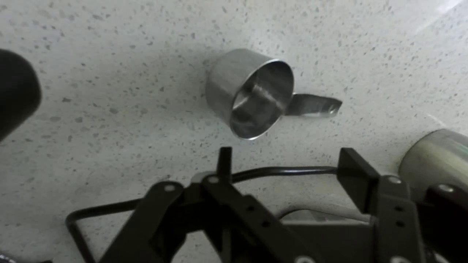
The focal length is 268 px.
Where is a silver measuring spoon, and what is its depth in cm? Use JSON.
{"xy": [224, 85], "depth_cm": 16.9}
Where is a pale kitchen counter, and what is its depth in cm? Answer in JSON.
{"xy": [120, 65], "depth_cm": 16.9}
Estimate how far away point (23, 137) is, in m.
0.174
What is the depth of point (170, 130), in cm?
20.1
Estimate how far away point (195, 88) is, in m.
0.189
